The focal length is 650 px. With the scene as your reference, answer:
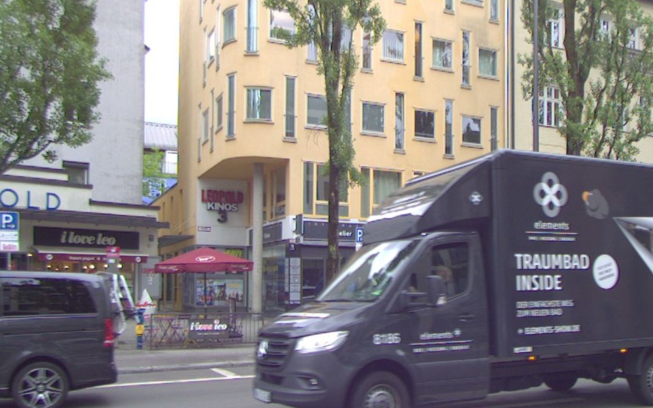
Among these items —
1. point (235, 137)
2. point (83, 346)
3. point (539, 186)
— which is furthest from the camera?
point (235, 137)

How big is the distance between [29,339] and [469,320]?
18.9 feet

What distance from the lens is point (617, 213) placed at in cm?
844

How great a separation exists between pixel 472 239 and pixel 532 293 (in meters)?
0.97

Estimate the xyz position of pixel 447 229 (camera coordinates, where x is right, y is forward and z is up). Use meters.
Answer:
(1.45, 7.69, -0.30)

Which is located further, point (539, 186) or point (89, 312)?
point (89, 312)

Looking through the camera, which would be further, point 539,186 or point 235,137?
point 235,137

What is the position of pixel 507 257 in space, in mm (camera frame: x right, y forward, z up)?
(2190, 7744, -625)

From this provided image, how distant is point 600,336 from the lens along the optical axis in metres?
8.01

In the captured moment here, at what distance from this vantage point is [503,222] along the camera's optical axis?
25.9ft

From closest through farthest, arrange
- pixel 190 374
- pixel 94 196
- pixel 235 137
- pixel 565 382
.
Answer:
pixel 565 382, pixel 190 374, pixel 235 137, pixel 94 196

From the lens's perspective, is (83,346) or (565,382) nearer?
(83,346)

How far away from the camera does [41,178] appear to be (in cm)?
2511

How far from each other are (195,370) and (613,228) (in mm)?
8299

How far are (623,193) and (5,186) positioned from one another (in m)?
21.1

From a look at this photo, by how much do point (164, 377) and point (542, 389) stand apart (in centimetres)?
668

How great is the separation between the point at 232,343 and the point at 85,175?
49.8 feet

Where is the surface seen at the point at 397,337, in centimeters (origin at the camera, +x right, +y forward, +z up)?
(78, 699, -140)

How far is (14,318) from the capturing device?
8566 millimetres

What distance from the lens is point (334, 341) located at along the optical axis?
712 cm

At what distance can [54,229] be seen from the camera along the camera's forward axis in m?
25.2

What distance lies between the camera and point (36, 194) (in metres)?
25.0

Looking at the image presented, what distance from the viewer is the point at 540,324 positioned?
25.2 feet
